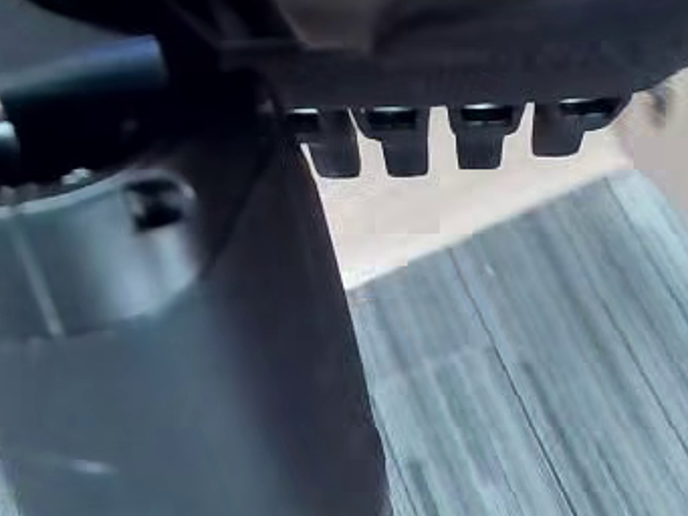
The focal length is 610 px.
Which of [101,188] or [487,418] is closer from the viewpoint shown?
[101,188]

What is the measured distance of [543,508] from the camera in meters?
0.516

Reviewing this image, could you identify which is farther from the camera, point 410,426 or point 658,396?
point 410,426

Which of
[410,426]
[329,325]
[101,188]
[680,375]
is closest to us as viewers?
[101,188]

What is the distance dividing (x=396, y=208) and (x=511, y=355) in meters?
0.188

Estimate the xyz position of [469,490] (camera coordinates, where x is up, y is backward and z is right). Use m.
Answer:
(-0.212, -0.541, 0.114)

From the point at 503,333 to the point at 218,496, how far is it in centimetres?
54.5

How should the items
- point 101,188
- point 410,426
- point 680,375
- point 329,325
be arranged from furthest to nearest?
point 410,426
point 680,375
point 329,325
point 101,188

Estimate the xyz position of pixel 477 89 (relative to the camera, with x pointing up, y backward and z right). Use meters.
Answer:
(0.021, -0.073, 0.016)

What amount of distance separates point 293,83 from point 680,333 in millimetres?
558

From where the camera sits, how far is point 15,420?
0.057m

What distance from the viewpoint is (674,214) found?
559mm

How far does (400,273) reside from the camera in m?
0.632

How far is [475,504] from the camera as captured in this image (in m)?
0.536

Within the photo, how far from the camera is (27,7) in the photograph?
0.179 feet

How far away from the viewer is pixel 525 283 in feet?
1.920

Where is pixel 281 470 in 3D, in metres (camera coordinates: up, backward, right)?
(-0.022, -0.063, -0.006)

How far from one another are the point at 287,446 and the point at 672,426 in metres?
0.542

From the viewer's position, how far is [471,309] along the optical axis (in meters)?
0.595

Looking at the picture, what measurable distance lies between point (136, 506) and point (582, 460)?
53.6 centimetres

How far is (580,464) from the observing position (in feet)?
1.693

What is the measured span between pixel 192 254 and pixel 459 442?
1.797 ft

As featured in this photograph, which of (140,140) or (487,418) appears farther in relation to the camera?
(487,418)
